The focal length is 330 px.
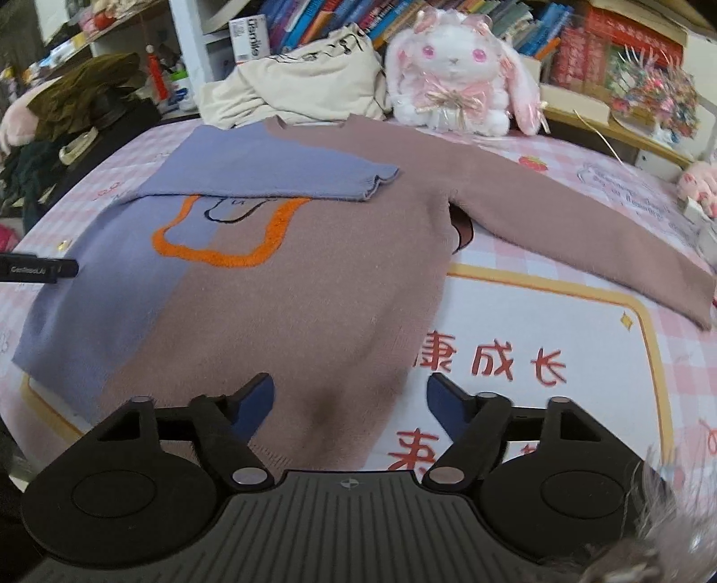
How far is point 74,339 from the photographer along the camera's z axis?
21.3 centimetres

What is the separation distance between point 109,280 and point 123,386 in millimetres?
125

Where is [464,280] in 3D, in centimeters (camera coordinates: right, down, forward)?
(8.3, -1.4, 22.8)

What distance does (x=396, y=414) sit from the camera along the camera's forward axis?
0.565ft

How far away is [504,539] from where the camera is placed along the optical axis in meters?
0.04

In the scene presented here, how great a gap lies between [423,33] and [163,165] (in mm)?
380

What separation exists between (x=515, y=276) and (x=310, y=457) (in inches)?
7.37

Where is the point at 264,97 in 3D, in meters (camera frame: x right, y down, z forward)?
(-0.134, -0.324, 0.455)

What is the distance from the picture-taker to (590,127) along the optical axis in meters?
0.35

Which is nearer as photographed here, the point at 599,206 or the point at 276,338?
the point at 276,338

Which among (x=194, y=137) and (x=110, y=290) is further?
(x=194, y=137)

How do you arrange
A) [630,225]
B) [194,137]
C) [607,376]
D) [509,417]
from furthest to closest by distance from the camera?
[194,137], [630,225], [607,376], [509,417]

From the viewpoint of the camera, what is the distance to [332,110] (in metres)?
0.44

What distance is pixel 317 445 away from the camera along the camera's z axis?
0.16 metres

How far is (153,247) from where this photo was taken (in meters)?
0.27

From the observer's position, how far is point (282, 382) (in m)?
0.18

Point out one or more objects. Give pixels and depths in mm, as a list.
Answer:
- printed mat (538,349): 187 mm
- mauve sleeve (581,223): 255 mm
- cream garment (305,85): 443 mm

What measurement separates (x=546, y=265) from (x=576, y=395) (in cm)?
11.1
